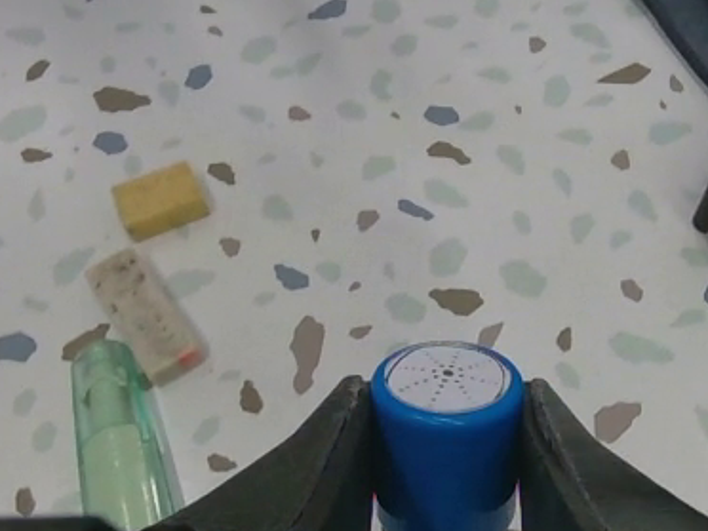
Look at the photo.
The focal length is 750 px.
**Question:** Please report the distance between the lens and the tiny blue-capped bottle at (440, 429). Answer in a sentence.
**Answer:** The z-distance from the camera to the tiny blue-capped bottle at (440, 429) is 11.9cm.

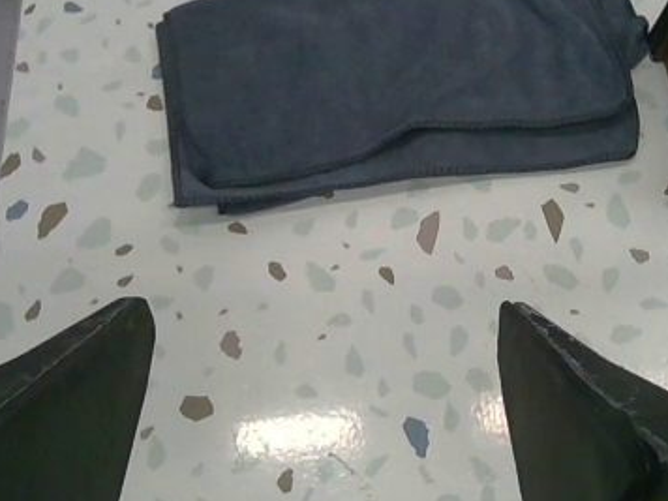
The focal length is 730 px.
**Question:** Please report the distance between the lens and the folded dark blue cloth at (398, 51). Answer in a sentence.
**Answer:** The z-distance from the camera to the folded dark blue cloth at (398, 51) is 46.7cm.

